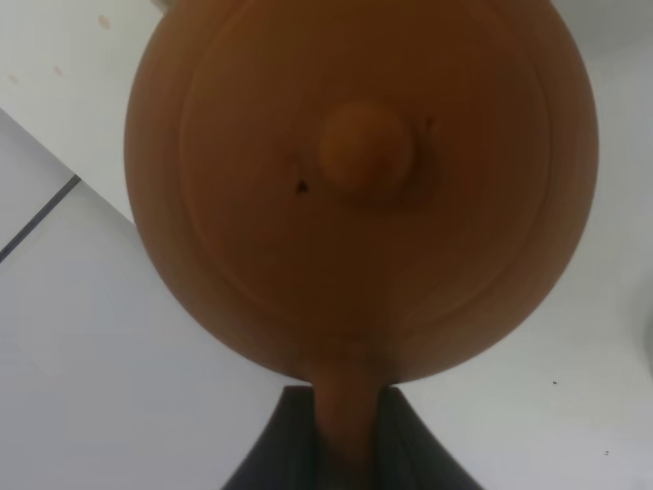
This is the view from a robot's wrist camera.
### Guess how far point (x=645, y=78) is from the lens. Reply in plain English.
From the viewpoint of this photo, point (x=645, y=78) is 16.9 cm away.

### Could you estimate how far point (x=479, y=462) is from the camera? Reply in plain English.
Point (x=479, y=462) has a depth from the camera of 40.2 cm.

### What's the distance between point (x=479, y=462) and point (x=26, y=208)? Reply in plain English.
The vector from point (x=479, y=462) to point (x=26, y=208) has a length of 31.2 cm.

### distance point (x=28, y=454) and point (x=118, y=441)
Reply in plain English.
The real-world distance between point (x=28, y=454) and point (x=118, y=441) is approximately 5.1 cm.

### So how far away from us is point (x=118, y=441) in this picture? Reply in plain English.
Measured from the camera, point (x=118, y=441) is 37.8 cm away.

### depth check: point (x=609, y=101) vs point (x=28, y=454), which is farther
Reply in plain English.
Of the two, point (x=609, y=101) and point (x=28, y=454), the farther is point (x=28, y=454).

### What is the direct line distance between point (x=645, y=78) and point (x=537, y=446)? Reply in plain English.
In the real scene, point (x=645, y=78) and point (x=537, y=446) are separated by 25.4 cm, point to point.

### depth from camera for point (x=26, y=208)
Reply in plain English.
Along the camera's viewing axis, point (x=26, y=208) is 34.0 cm out.

